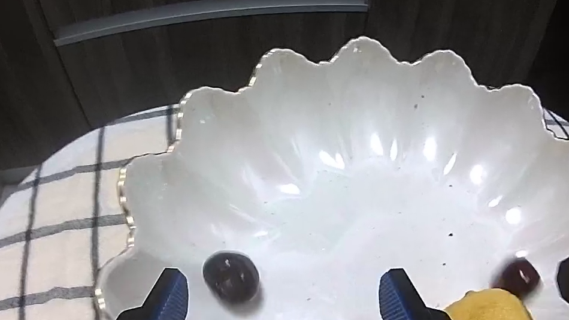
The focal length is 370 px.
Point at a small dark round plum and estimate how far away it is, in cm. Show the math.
Position in the image: (232, 277)
Edges: (212, 255), (252, 297)
Span in the image = √((252 - 212)² + (297 - 255)²) = 58 px
True span ≈ 2.9 cm
Depth = focal length · true span / span in the image = 370 · 2.9 / 58 = 18.5 cm
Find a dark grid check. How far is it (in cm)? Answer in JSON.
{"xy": [26, 304], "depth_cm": 19.3}
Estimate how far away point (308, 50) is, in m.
0.662
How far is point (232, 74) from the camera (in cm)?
68.7
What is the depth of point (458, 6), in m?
0.593
